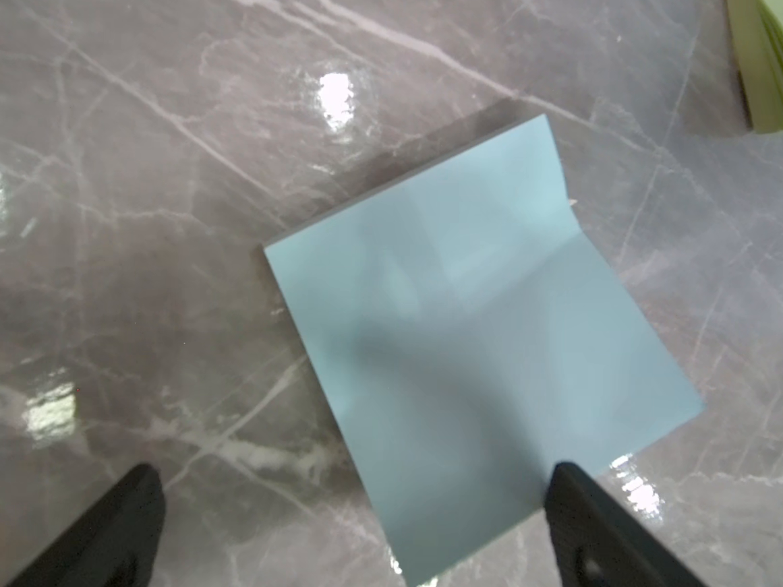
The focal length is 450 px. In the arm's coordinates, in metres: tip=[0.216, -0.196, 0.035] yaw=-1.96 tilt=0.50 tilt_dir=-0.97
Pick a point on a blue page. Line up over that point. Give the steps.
Blue page: at (491, 361)
Spot straight below the gripper: (356, 482)
Gap right in the image ≈ 0.033 m
Gap up in the image ≈ 0.021 m
Image right, in the arm's axes = (cos(yaw), sin(yaw)) = (cos(-1.96), sin(-1.96)) = (-0.379, -0.925)
Image up, in the arm's axes = (-sin(yaw), cos(yaw)) = (0.925, -0.379)
Move = gap right × image right + gap up × image up = 0.033 × (-0.379, -0.925) + 0.021 × (0.925, -0.379) = (0.007, -0.038) m
Target = tip + move = (0.216, -0.196) + (0.007, -0.038) = (0.223, -0.234) m
Length of the move = √(0.007² + (-0.038)²) = 0.039 m
Already lined up (within 0.02 m)? 0.039 ≥ 0.02, so no
